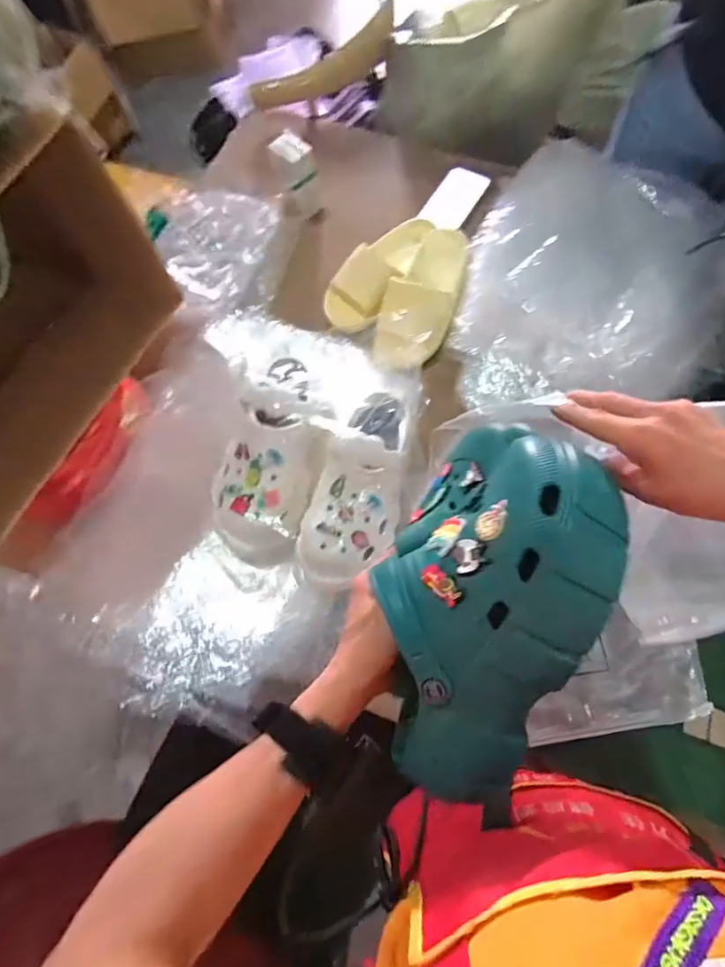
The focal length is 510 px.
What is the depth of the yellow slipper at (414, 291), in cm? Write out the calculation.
Edges: (445, 229), (398, 369)
Real size across the view ~ 22.7 cm
Size in pixels = sqrt((445 - 398)**2 + (369 - 229)**2) = 148 px
Depth = focal length * real size / size in pixels = 510 * 22.7 / 148 = 78.2 cm
